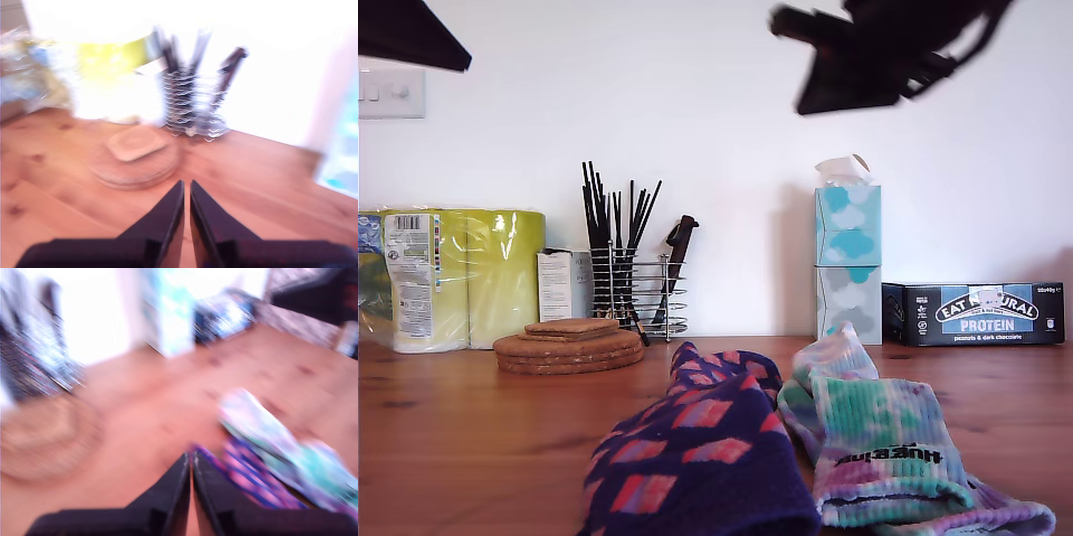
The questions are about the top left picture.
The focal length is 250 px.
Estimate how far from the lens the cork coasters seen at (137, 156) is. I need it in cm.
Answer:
49.3
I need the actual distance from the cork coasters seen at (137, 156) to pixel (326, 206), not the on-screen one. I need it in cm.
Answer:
34.9
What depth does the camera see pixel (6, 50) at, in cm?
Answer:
66.5
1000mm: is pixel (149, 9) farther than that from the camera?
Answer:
no
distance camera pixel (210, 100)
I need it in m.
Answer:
0.593
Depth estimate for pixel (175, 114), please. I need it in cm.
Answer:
61.0
